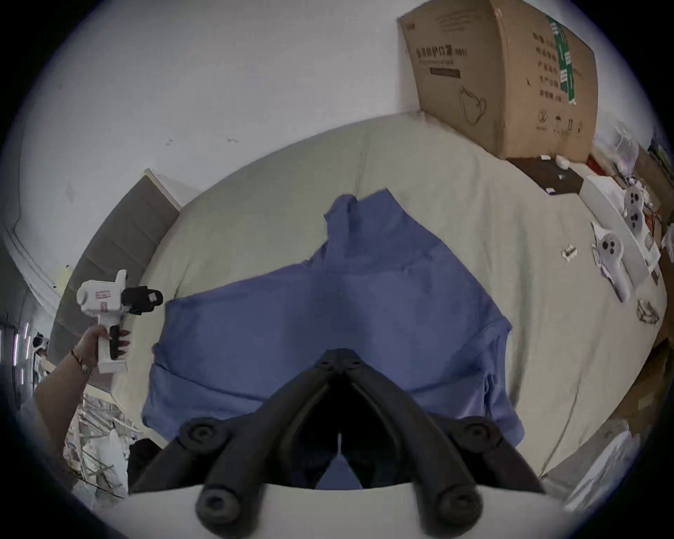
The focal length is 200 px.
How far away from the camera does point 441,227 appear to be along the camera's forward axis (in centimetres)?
28.9

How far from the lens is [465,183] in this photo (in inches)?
12.95

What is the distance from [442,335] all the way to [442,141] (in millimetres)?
549

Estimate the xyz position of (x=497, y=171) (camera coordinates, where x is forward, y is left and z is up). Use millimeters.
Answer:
(324, -371, 228)

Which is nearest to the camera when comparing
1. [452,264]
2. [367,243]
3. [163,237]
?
[452,264]

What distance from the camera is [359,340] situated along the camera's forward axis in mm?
231

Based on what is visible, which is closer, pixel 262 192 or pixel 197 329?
pixel 197 329

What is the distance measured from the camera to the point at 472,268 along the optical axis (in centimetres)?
23.4

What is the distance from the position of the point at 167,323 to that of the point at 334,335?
0.46m

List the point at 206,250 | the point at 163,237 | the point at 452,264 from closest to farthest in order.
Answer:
the point at 452,264, the point at 206,250, the point at 163,237

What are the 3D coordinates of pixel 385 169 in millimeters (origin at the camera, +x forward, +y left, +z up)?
(433, -117, 241)

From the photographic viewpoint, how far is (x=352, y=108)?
28.71 inches

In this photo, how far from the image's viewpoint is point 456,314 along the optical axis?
20.9 cm

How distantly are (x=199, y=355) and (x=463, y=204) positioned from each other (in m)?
0.56

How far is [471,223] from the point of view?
0.27m

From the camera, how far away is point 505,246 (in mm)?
231

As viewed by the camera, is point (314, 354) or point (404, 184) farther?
point (404, 184)

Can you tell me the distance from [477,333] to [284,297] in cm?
27.7

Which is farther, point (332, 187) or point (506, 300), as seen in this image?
point (332, 187)

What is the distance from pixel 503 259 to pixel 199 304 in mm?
573

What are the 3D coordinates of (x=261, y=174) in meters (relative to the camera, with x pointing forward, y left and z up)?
(0.699, 0.301, 0.379)

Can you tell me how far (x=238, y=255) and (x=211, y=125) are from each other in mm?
842

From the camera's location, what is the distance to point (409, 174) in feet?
1.29
